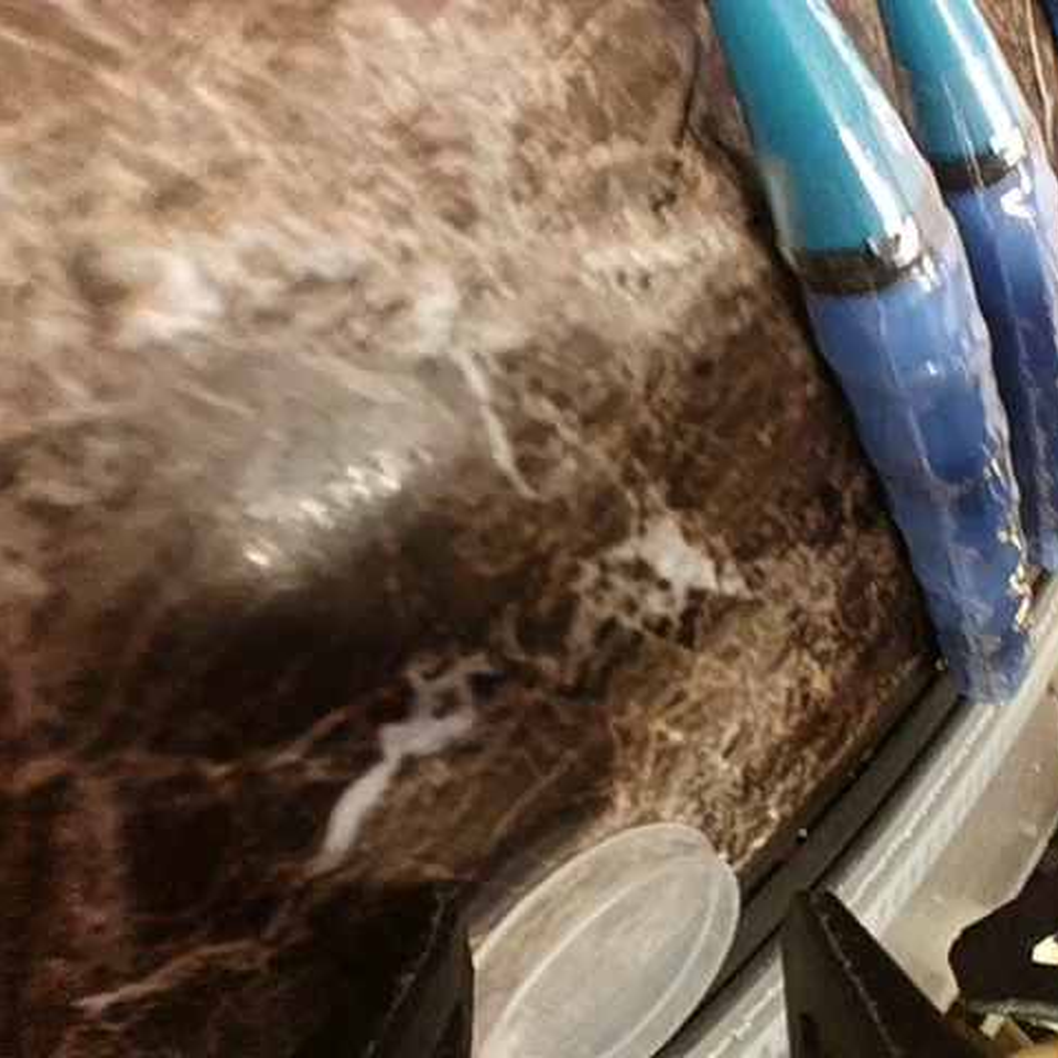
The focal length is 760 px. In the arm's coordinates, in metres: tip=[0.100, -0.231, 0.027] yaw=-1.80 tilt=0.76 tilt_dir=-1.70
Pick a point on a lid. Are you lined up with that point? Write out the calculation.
Lid: at (594, 970)
Where the gripper would land if lowered straight down: (543, 866)
Offset right in the image: about 0.008 m
Offset up in the image: about -0.034 m
Image right, in the arm's axes = (cos(yaw), sin(yaw)) = (cos(-1.80), sin(-1.80)) = (-0.227, -0.974)
Image up, in the arm's axes = (-sin(yaw), cos(yaw)) = (0.974, -0.227)
Move = offset right * image right + offset up * image up = 0.008 * (-0.227, -0.974) + (-0.034) * (0.974, -0.227) = (-0.035, 0.000) m
Goal = tip + move = (0.100, -0.231) + (-0.035, 0.000) = (0.065, -0.231) m
Length of the move = sqrt((-0.035)^2 + 0.000^2) = 0.035 m
Lined up (within 0.02 m)? 0.035 >= 0.02, so no
